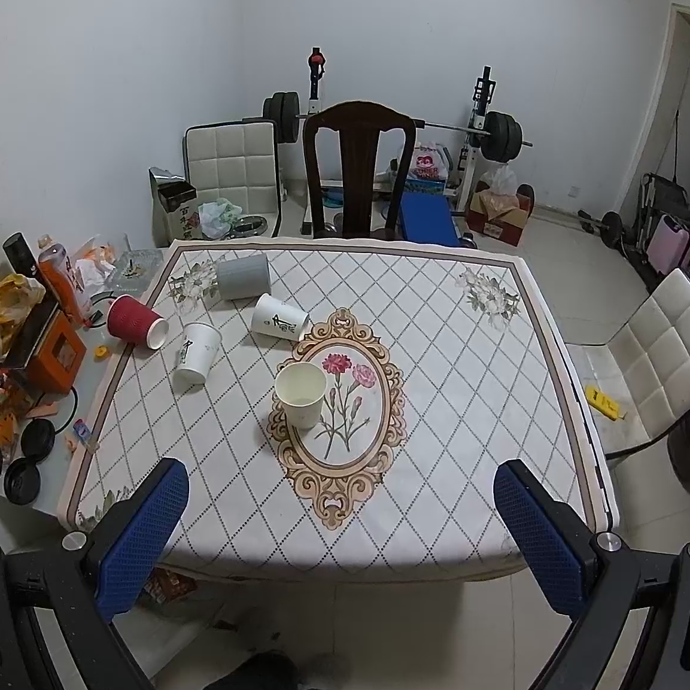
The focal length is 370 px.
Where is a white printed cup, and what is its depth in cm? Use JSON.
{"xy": [279, 318], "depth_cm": 61.9}
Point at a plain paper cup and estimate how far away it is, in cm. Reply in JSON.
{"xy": [301, 394], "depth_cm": 50.2}
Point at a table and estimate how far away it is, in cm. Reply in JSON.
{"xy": [463, 459], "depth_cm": 52.5}
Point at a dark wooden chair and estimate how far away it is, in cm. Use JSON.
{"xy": [358, 172], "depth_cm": 127.3}
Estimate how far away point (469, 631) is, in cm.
86.1
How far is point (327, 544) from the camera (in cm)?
44.4
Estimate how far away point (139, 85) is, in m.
0.836
